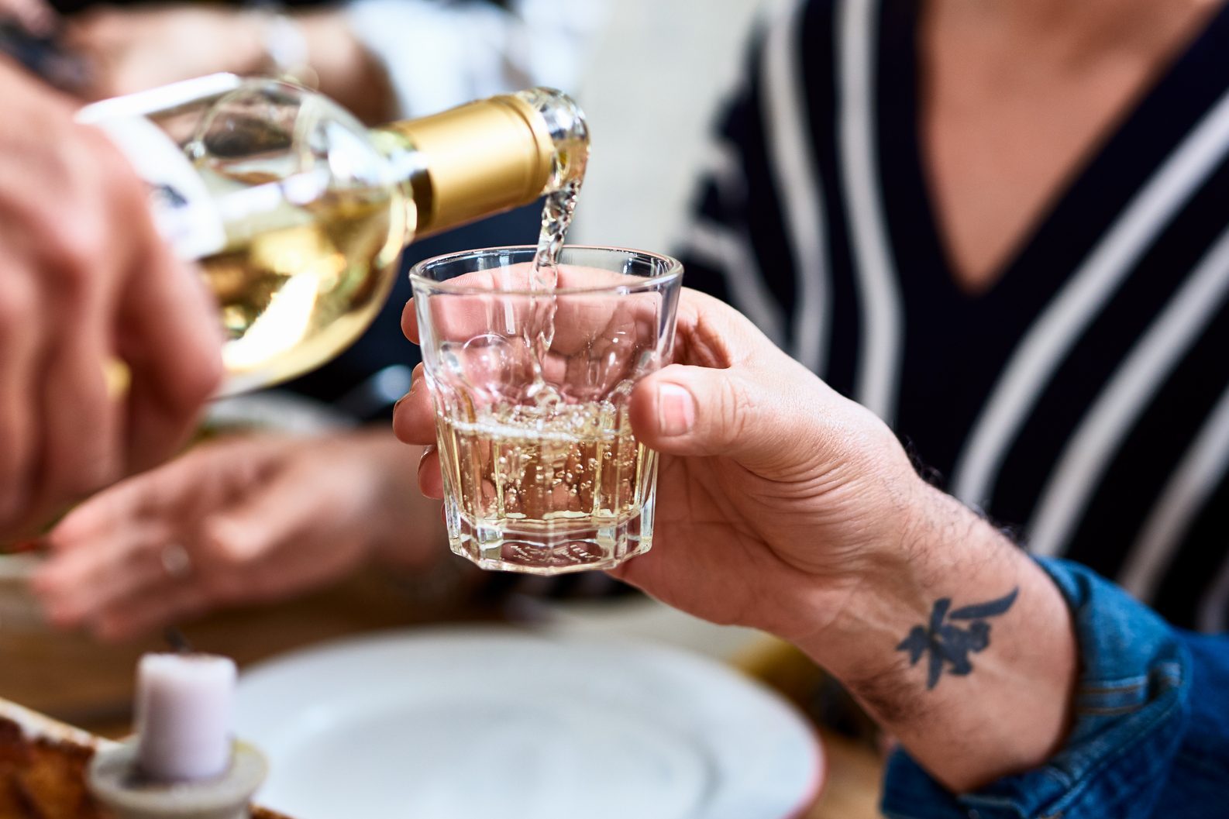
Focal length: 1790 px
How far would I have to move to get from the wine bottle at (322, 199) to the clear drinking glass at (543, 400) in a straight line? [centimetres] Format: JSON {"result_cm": 9.1}
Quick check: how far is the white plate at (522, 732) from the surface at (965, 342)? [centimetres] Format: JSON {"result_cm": 33.4}
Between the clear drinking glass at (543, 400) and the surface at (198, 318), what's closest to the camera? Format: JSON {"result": "surface at (198, 318)"}
